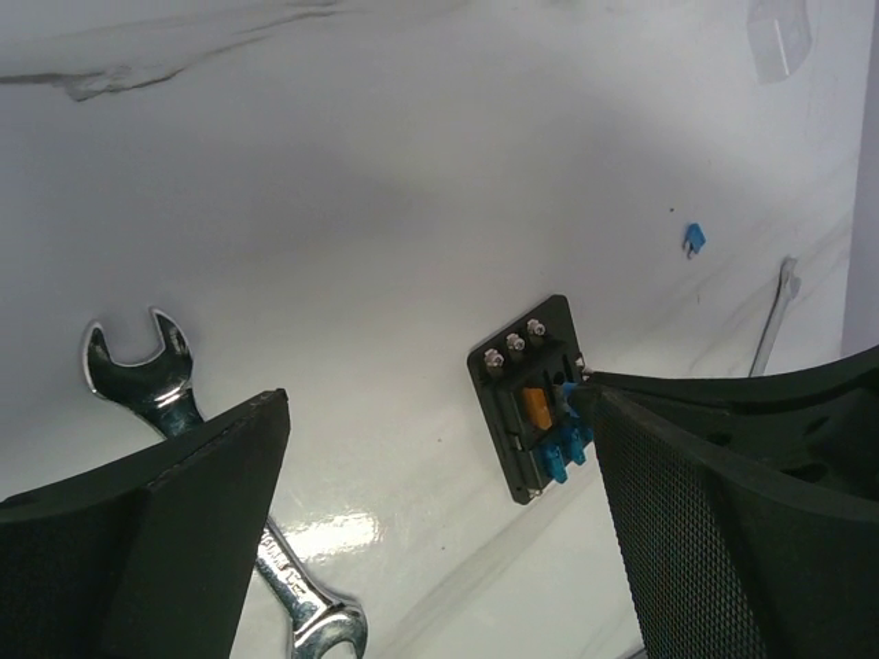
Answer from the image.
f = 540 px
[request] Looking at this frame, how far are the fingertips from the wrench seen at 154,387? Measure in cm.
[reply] 8.0 centimetres
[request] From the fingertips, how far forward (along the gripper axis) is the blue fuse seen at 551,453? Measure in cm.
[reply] 3.2 centimetres
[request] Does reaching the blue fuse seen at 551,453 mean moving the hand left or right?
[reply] right
